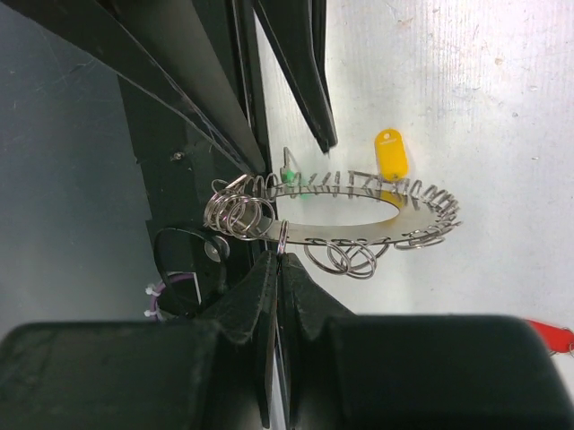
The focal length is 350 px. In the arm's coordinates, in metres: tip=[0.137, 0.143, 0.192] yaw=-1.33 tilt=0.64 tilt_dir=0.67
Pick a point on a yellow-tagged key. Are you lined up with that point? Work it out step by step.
Yellow-tagged key: pixel (389, 148)
Going straight down, the gripper lands at: (342, 176)
Offset right in the image ≈ 0.039 m
Offset up in the image ≈ 0.028 m
Image right, in the arm's axes = (cos(yaw), sin(yaw)) = (cos(-1.33), sin(-1.33)) = (0.238, -0.971)
Image up, in the arm's axes = (-sin(yaw), cos(yaw)) = (0.971, 0.238)
Move = offset right · image right + offset up · image up = 0.039 · (0.238, -0.971) + 0.028 · (0.971, 0.238) = (0.036, -0.031) m
New position = tip + move = (0.137, 0.143) + (0.036, -0.031) = (0.173, 0.112) m
Distance to move = √(0.036² + (-0.031)²) = 0.048 m
Lined up (within 0.02 m)? 0.048 ≥ 0.02, so no
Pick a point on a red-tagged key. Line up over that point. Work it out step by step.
Red-tagged key: pixel (559, 339)
Going straight down, the gripper lands at: (342, 176)
Offset right in the image ≈ 0.197 m
Offset up in the image ≈ -0.132 m
Image right, in the arm's axes = (cos(yaw), sin(yaw)) = (cos(-1.33), sin(-1.33)) = (0.238, -0.971)
Image up, in the arm's axes = (-sin(yaw), cos(yaw)) = (0.971, 0.238)
Move = offset right · image right + offset up · image up = 0.197 · (0.238, -0.971) + (-0.132) · (0.971, 0.238) = (-0.081, -0.223) m
New position = tip + move = (0.137, 0.143) + (-0.081, -0.223) = (0.056, -0.080) m
Distance to move = √((-0.081)² + (-0.223)²) = 0.237 m
Already lined up (within 0.02 m)? 0.237 ≥ 0.02, so no
